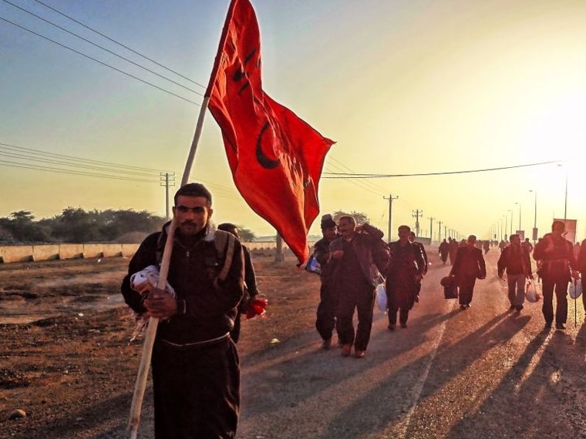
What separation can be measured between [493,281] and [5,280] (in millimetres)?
20823

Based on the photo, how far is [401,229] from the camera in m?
11.4

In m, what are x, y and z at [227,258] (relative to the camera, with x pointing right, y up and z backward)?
(-0.42, -0.26, -3.62)

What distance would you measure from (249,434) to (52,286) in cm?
1931

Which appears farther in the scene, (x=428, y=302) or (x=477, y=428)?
(x=428, y=302)

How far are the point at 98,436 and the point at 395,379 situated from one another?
3229 millimetres

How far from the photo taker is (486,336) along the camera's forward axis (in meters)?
9.16

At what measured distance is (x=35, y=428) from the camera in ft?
16.1

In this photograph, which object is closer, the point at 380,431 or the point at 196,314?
the point at 196,314

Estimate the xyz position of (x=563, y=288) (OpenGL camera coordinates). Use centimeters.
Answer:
(510, -130, -982)

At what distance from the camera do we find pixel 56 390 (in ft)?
20.9

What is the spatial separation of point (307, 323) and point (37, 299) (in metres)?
9.85

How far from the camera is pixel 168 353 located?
138 inches

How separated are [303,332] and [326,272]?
7.82 feet

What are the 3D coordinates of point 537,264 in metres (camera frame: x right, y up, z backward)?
(4.86, -0.89, -10.40)

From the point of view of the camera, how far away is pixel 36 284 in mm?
21794

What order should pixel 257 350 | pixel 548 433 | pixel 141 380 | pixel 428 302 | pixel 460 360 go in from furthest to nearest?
pixel 428 302 > pixel 257 350 > pixel 460 360 > pixel 548 433 > pixel 141 380

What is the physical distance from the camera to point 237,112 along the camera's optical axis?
4284 mm

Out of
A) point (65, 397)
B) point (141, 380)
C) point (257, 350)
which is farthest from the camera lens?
point (257, 350)

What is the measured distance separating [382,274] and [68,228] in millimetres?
76771

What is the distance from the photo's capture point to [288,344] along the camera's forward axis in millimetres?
8974

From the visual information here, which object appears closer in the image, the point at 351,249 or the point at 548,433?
the point at 548,433

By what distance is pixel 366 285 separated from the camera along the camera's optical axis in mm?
8027
